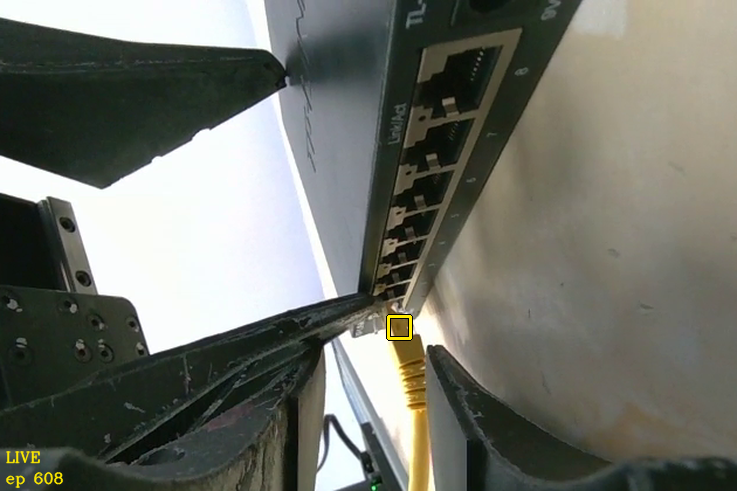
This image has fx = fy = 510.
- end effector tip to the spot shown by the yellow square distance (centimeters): 1
